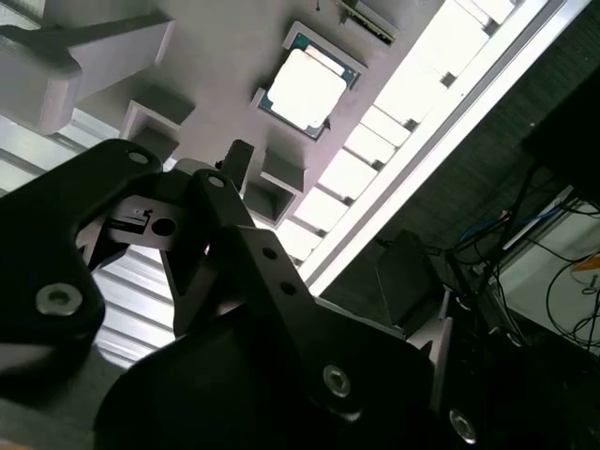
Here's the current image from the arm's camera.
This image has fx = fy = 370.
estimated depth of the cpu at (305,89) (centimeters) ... 25
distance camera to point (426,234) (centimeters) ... 134
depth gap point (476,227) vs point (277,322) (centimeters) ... 124
